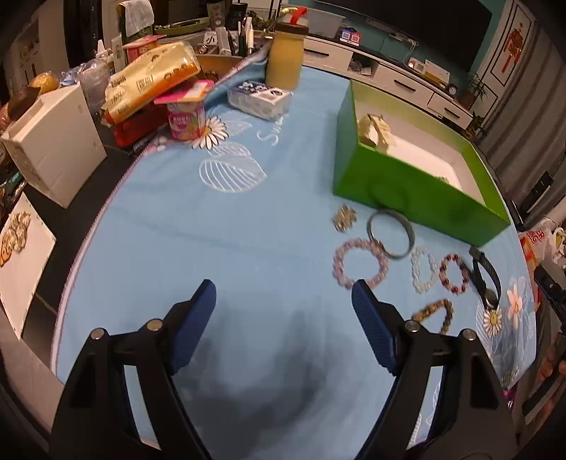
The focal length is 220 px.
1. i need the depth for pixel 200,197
0.21m
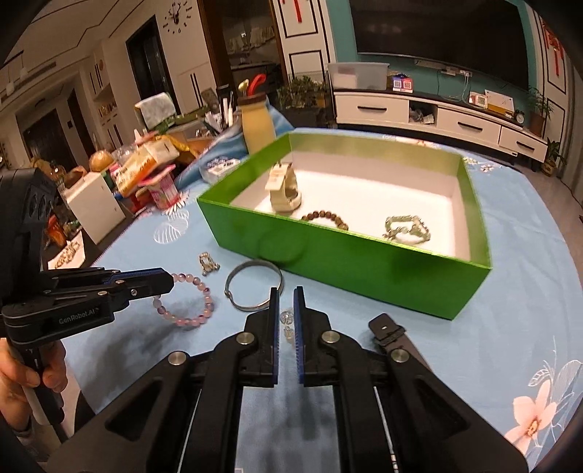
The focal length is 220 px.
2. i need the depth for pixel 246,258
0.25m
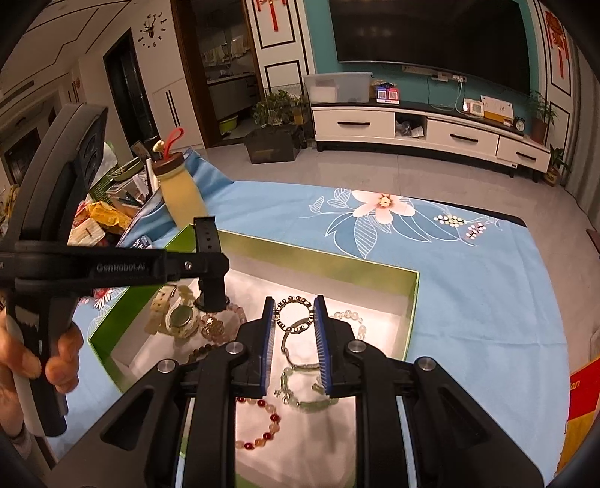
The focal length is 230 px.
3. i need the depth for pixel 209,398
0.05m
